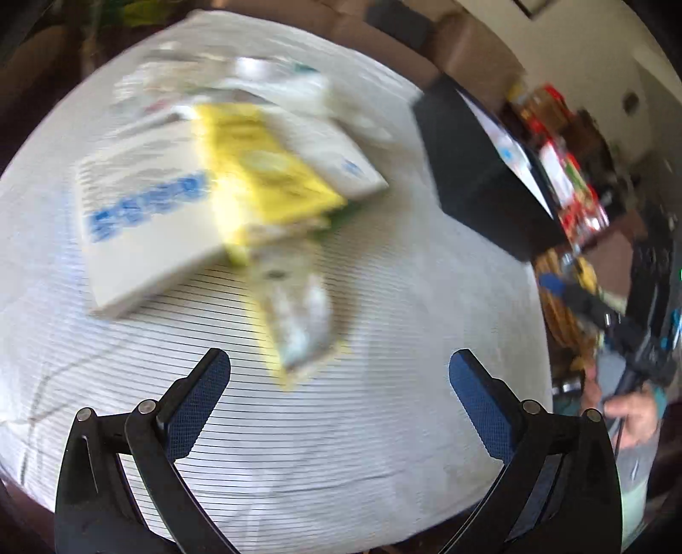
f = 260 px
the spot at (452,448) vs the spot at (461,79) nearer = The spot at (452,448).
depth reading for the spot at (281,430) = 6.8 in.
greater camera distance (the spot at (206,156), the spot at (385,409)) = The spot at (385,409).
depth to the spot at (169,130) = 7.4 in.
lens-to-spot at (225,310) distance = 7.4 in.
